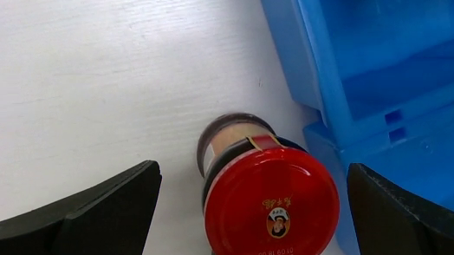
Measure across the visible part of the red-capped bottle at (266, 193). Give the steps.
Real size ~ 6.1 cm
Endpoints: (203, 201), (334, 185)
Apparent size = sqrt((334 - 203)**2 + (201 - 185)**2) = 132 px
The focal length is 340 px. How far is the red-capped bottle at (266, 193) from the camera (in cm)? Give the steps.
Depth = focal length * real size / apparent size = 340 * 6.1 / 132 = 15.7 cm
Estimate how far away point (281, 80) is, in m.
0.29
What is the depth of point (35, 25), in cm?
24.0
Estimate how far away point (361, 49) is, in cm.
29.4
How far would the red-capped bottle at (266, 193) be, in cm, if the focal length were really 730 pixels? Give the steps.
Depth = focal length * real size / apparent size = 730 * 6.1 / 132 = 33.7 cm
